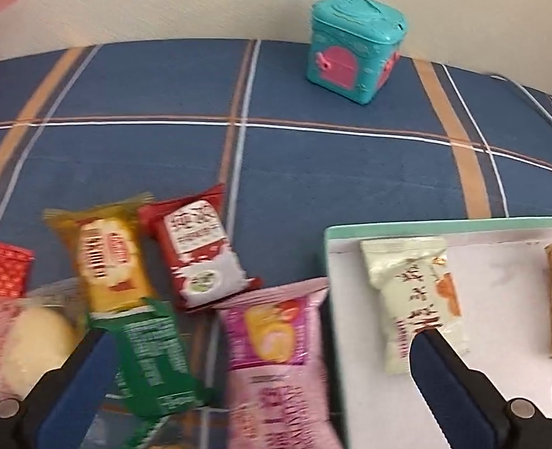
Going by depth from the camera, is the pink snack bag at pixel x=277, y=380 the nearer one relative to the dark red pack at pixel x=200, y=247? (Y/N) Y.
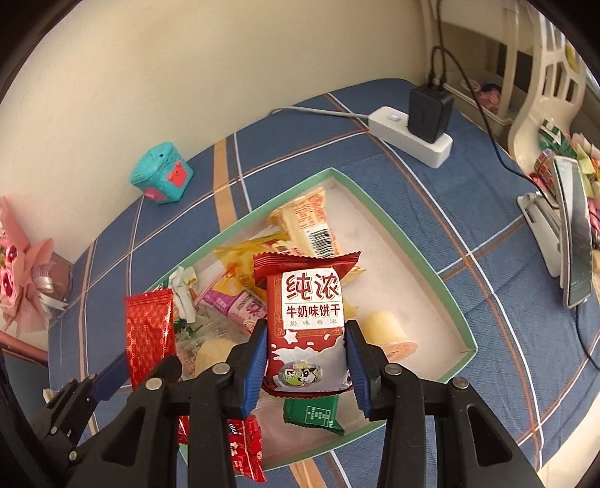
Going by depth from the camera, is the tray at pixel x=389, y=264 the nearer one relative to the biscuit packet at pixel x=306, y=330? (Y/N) N.
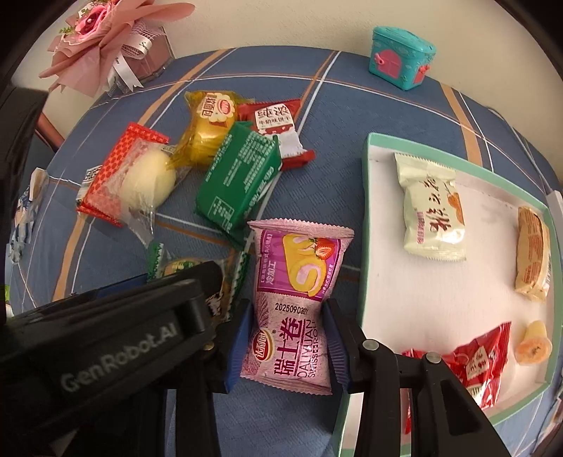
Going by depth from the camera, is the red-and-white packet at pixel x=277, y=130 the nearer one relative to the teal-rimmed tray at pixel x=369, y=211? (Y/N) N.
